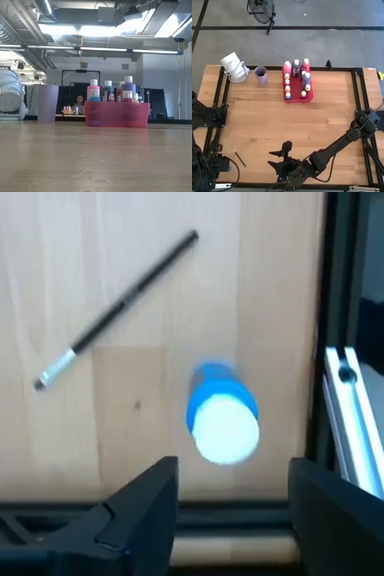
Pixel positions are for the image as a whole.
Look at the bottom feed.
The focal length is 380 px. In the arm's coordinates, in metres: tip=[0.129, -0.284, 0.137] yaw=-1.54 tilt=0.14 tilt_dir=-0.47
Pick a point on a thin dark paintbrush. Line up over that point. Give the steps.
Thin dark paintbrush: at (116, 309)
Where the gripper would land: (215, 429)
Error right in the picture ≈ -0.050 m
Error up in the picture ≈ 0.050 m
Picture right, in the arm's axes = (cos(yaw), sin(yaw)) = (cos(-1.54), sin(-1.54)) = (0.031, -1.000)
Picture up, in the arm's axes = (-sin(yaw), cos(yaw)) = (1.000, 0.031)
Move = error right · picture right + error up · picture up = -0.050 · (0.031, -1.000) + 0.050 · (1.000, 0.031) = (0.048, 0.052) m
New position = tip + move = (0.129, -0.284) + (0.048, 0.052) = (0.177, -0.232) m
Distance to move = √(0.048² + 0.052²) = 0.071 m
Lined up before the move (within 0.02 m)? 0.071 ≥ 0.02, so no
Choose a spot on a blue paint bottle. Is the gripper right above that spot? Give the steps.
Blue paint bottle: at (222, 415)
Where the gripper would land: (215, 429)
Error right in the picture ≈ 0.003 m
Error up in the picture ≈ 0.005 m
Picture right, in the arm's axes = (cos(yaw), sin(yaw)) = (cos(-1.54), sin(-1.54)) = (0.031, -1.000)
Picture up, in the arm's axes = (-sin(yaw), cos(yaw)) = (1.000, 0.031)
Move = error right · picture right + error up · picture up = 0.003 · (0.031, -1.000) + 0.005 · (1.000, 0.031) = (0.005, -0.003) m
New position = tip + move = (0.129, -0.284) + (0.005, -0.003) = (0.134, -0.287) m
Distance to move = √(0.005² + (-0.003)²) = 0.006 m
Lined up (within 0.02 m)? 0.006 < 0.02, so yes
